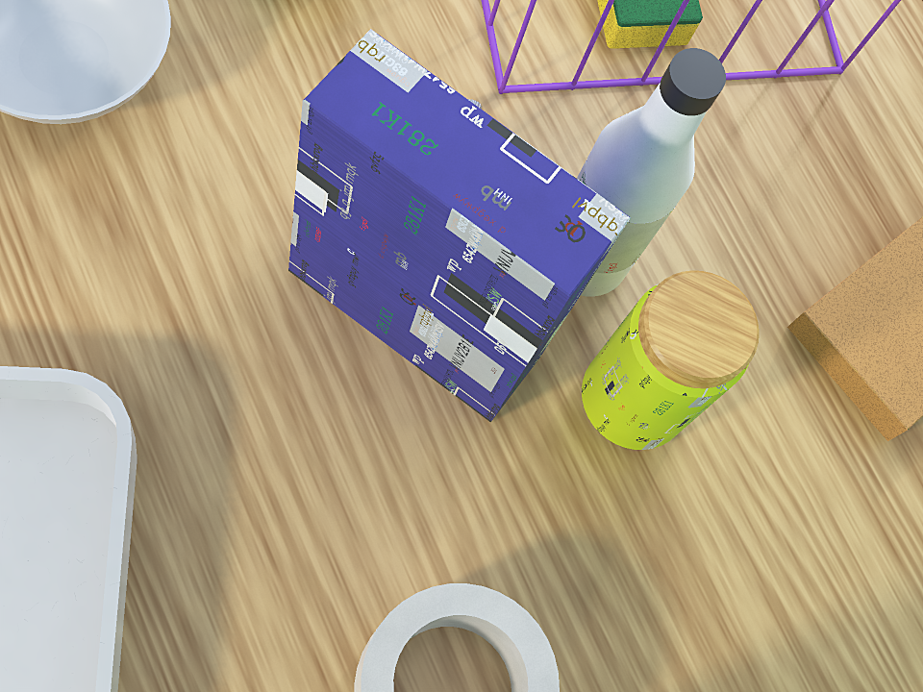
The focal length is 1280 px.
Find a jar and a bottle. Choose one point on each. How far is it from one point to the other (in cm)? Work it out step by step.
Jar: pixel (670, 359), depth ≈ 70.3 cm
Bottle: pixel (651, 159), depth ≈ 70.7 cm
Gap across the image ≈ 11.1 cm
Depth gap = 70.7 − 70.3 = 0.4 cm
Straight-line distance = √(gap across the image² + depth gap²) = √(11.1² + 0.4²) = 11.1 cm
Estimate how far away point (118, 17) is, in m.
0.865
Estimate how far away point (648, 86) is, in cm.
92.5
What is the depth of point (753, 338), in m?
0.715
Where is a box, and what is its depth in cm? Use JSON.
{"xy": [439, 224], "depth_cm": 64.6}
